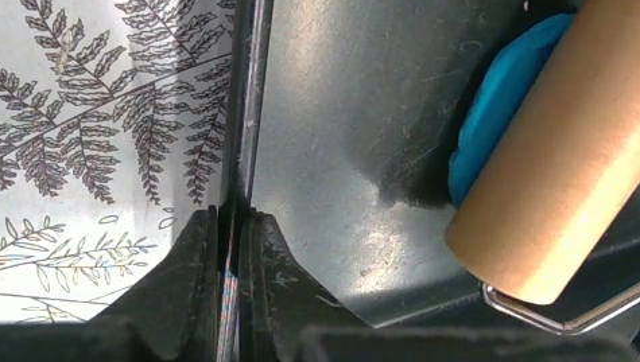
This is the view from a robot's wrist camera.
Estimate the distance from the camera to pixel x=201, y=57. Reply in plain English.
The photo places pixel x=201, y=57 at a depth of 136 mm.
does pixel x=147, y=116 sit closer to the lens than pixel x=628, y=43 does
yes
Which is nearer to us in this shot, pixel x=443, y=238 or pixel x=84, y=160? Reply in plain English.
In this photo, of pixel x=443, y=238 and pixel x=84, y=160, the one closer to the camera is pixel x=84, y=160.
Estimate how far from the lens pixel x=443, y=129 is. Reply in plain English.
From the lens, pixel x=443, y=129 is about 200 mm away.
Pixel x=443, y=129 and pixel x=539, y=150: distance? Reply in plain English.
A straight line from pixel x=443, y=129 to pixel x=539, y=150 would be 30 mm long.
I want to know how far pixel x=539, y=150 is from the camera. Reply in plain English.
The z-distance from the camera to pixel x=539, y=150 is 187 mm.
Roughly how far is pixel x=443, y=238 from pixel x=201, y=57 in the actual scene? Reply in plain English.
The distance separating pixel x=443, y=238 and pixel x=201, y=57 is roughly 117 mm.
